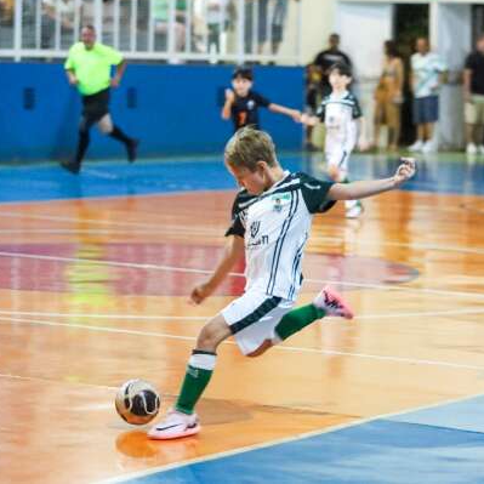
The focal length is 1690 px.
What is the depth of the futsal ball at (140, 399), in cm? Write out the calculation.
Edge pixels: (114, 402), (161, 402)
Real size ≈ 25.4 cm
Size in the image = 161 - 114 = 47 px
Depth = focal length × real size / size in the image = 1690 × 25.4 / 47 = 913.3 cm
